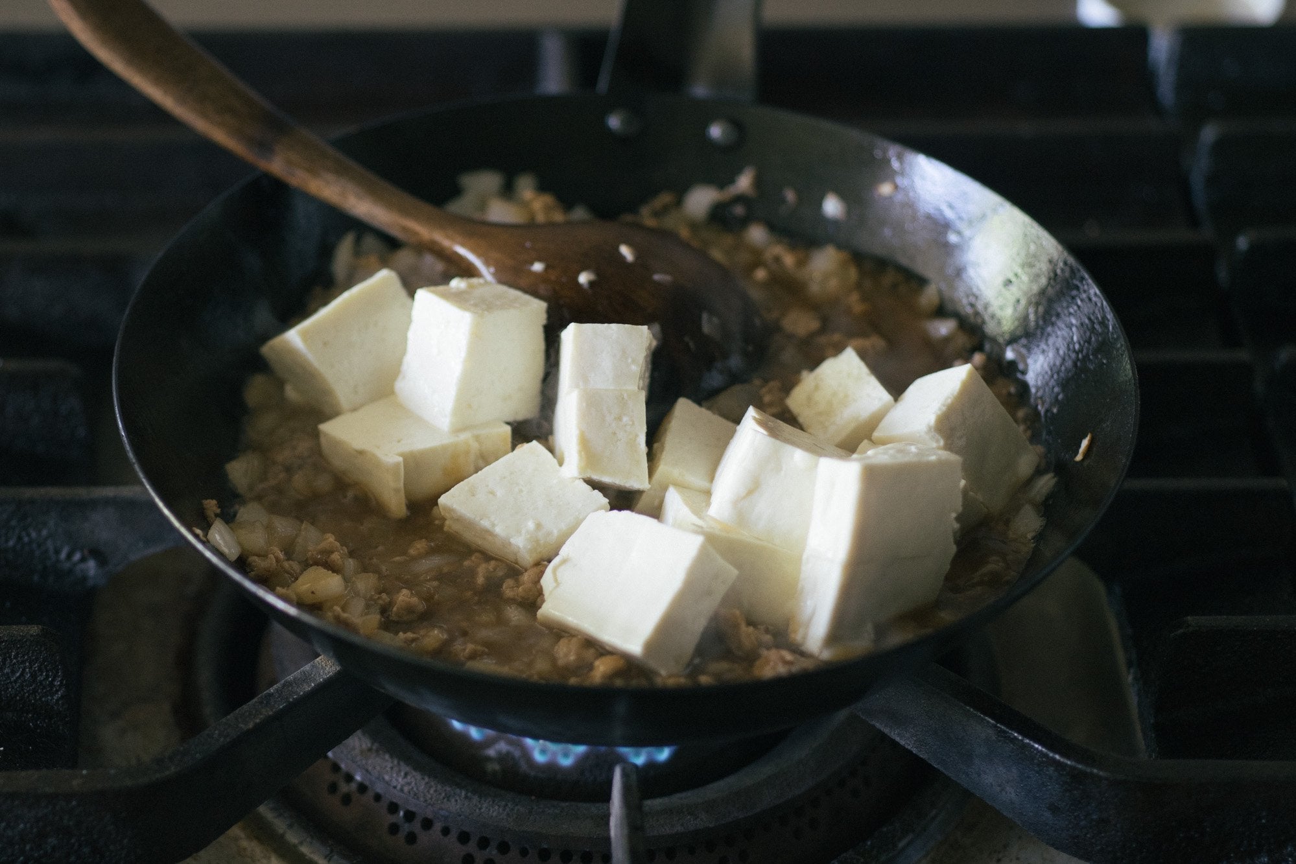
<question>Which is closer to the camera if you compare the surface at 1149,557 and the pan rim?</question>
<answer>Of the two, the surface at 1149,557 and the pan rim, the one nearest the camera is the pan rim.</answer>
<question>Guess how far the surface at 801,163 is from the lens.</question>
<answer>The camera is separated from the surface at 801,163 by 22.0 in.</answer>
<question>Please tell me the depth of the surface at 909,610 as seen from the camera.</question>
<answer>The depth of the surface at 909,610 is 17.1 in.</answer>
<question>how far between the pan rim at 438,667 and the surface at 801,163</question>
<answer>Taking depth into account, the pan rim at 438,667 and the surface at 801,163 are 9.9 in apart.</answer>
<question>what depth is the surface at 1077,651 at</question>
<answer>The camera depth at the surface at 1077,651 is 19.6 in.</answer>
